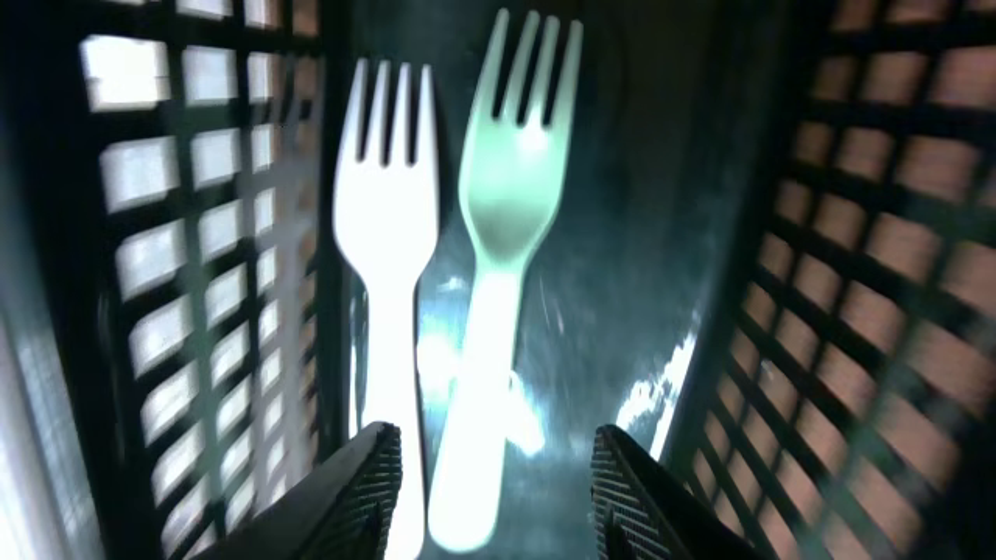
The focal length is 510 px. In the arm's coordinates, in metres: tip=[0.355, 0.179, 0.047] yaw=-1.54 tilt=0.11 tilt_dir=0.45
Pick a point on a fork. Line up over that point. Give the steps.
Fork: pixel (514, 164)
Spot straight below the gripper: (502, 344)
Gap right in the picture ≈ 0.003 m
Gap up in the picture ≈ 0.050 m
Picture right, in the arm's axes = (cos(yaw), sin(yaw)) = (cos(-1.54), sin(-1.54)) = (0.031, -1.000)
Picture up, in the arm's axes = (-sin(yaw), cos(yaw)) = (1.000, 0.031)
Move = gap right · picture right + gap up · picture up = 0.003 · (0.031, -1.000) + 0.050 · (1.000, 0.031) = (0.050, -0.001) m
Target = tip + move = (0.355, 0.179) + (0.050, -0.001) = (0.405, 0.178) m
Distance to move = √(0.050² + (-0.001)²) = 0.050 m
Lined up before moving (within 0.02 m)? 0.050 ≥ 0.02, so no
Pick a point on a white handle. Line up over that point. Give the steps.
White handle: pixel (464, 497)
Spot straight below the gripper: (502, 344)
Gap right in the picture ≈ -0.013 m
Gap up in the picture ≈ -0.056 m
Picture right, in the arm's axes = (cos(yaw), sin(yaw)) = (cos(-1.54), sin(-1.54)) = (0.031, -1.000)
Picture up, in the arm's axes = (-sin(yaw), cos(yaw)) = (1.000, 0.031)
Move = gap right · picture right + gap up · picture up = -0.013 · (0.031, -1.000) + (-0.056) · (1.000, 0.031) = (-0.056, 0.011) m
Target = tip + move = (0.355, 0.179) + (-0.056, 0.011) = (0.299, 0.190) m
Distance to move = √((-0.056)² + 0.011²) = 0.057 m
Lined up before moving (within 0.02 m)? 0.057 ≥ 0.02, so no
